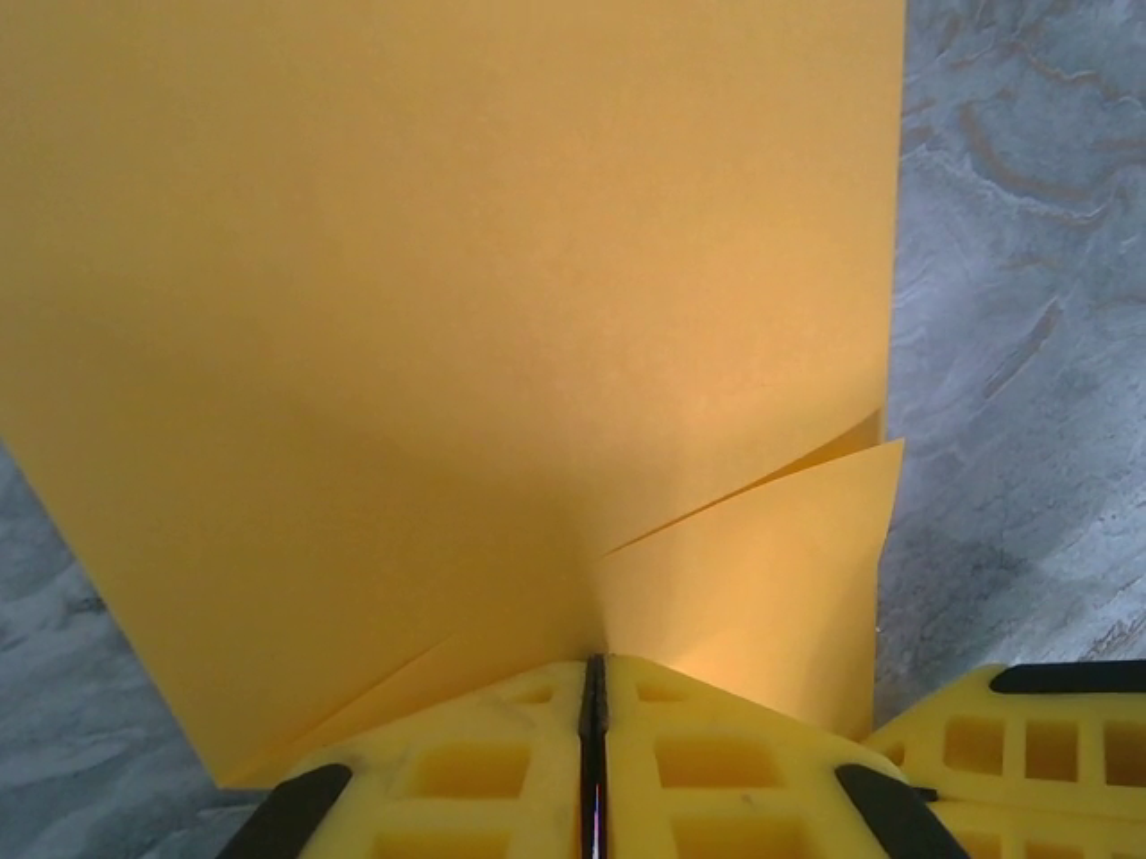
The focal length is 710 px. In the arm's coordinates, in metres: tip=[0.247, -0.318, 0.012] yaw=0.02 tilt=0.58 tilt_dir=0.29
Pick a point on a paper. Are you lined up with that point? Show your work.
Paper: pixel (450, 323)
Spot straight below the gripper: (589, 692)
Error right in the picture ≈ -0.017 m
Error up in the picture ≈ 0.050 m
Picture right, in the arm's axes = (cos(yaw), sin(yaw)) = (cos(0.02), sin(0.02)) = (1.000, 0.020)
Picture up, in the arm's axes = (-sin(yaw), cos(yaw)) = (-0.020, 1.000)
Move = error right × picture right + error up × picture up = -0.017 × (1.000, 0.020) + 0.050 × (-0.020, 1.000) = (-0.018, 0.050) m
Goal = tip + move = (0.247, -0.318) + (-0.018, 0.050) = (0.229, -0.268) m
Length of the move = √((-0.018)² + 0.050²) = 0.053 m
Lined up (within 0.02 m)? 0.053 ≥ 0.02, so no
